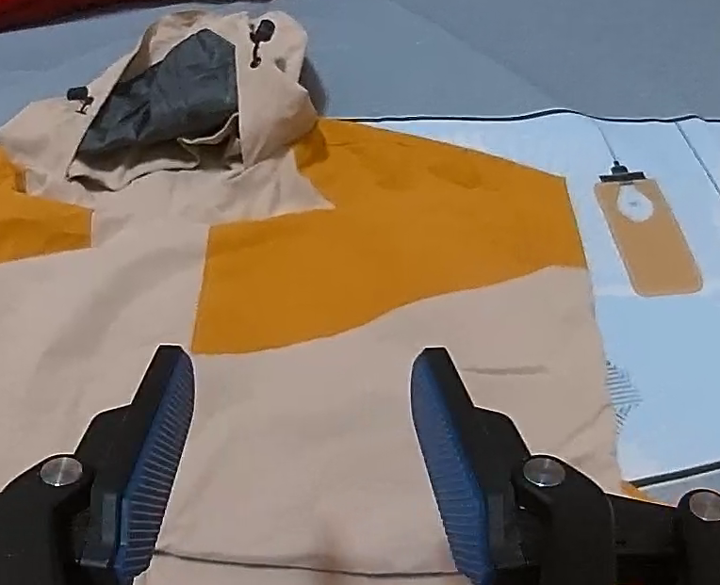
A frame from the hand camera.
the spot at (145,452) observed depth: 3.3 in.
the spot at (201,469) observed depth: 11.1 in.
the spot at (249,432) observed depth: 11.6 in.
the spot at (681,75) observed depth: 20.9 in.
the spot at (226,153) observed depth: 16.6 in.
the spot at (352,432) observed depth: 11.6 in.
